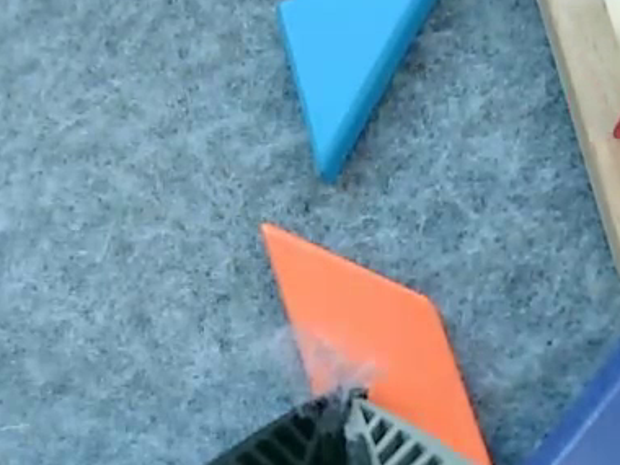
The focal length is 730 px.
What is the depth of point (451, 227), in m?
0.137
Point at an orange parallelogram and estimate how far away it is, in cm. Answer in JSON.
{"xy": [363, 327], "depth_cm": 12.8}
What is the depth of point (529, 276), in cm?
13.4
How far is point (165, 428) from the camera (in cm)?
14.2
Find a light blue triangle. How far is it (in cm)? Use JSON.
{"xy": [348, 33], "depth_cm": 13.4}
